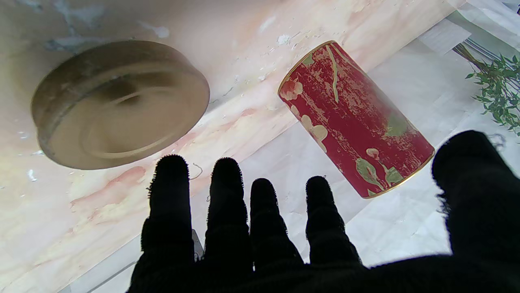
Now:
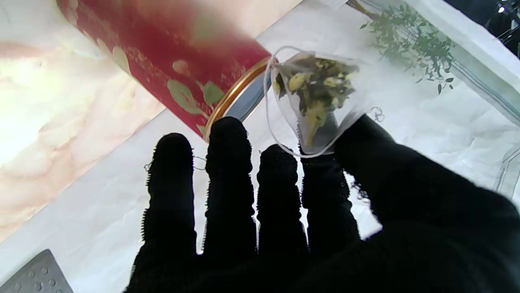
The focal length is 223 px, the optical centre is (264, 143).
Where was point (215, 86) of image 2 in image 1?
[396, 171]
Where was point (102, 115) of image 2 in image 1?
[252, 141]
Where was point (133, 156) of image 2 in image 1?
[255, 170]
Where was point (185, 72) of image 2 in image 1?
[375, 157]
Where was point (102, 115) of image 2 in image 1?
[251, 141]
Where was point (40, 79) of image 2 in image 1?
[244, 125]
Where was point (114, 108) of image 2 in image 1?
[259, 137]
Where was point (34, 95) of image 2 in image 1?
[236, 133]
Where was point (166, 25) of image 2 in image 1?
[367, 122]
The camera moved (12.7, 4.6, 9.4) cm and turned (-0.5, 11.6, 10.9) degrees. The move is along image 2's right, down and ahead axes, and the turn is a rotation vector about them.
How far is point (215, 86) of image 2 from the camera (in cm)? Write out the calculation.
In image 1: (396, 171)
Lens distortion: small
Without the rotation = (396, 171) rotated by (0.5, -11.6, -10.9) degrees = (343, 147)
Disparity in x = 343 - 215 = 128 px
Pixels from centre = 343 - 264 = 79 px
Depth = (focal length · move right - pixels from centre · move ahead) / disparity = (223 · 12.7 - 79 · 9.4) / 128 = (2832.1 - 742.6) / 128 = 2089.5 / 128 = 16.3 cm
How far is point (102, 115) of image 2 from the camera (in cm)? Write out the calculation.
In image 1: (252, 141)
Lens distortion: small
Without the rotation = (252, 141) rotated by (0.5, -11.6, -10.9) degrees = (205, 146)
Disparity in x = 205 - 102 = 103 px
Pixels from centre = 205 - 264 = -59 px
Depth = (focal length · move right - pixels from centre · move ahead) / disparity = (223 · 12.7 - (-59) · 9.4) / 103 = (2832.1 - (-554.6)) / 103 = 3386.7 / 103 = 32.9 cm
